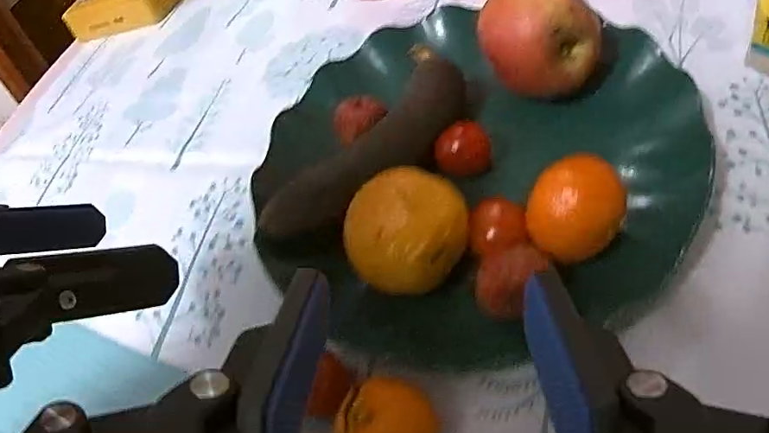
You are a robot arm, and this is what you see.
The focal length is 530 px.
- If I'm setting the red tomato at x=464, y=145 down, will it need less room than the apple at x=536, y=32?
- Yes
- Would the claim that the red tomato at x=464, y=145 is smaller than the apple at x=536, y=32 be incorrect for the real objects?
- No
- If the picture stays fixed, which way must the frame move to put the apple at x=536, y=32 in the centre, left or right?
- Right
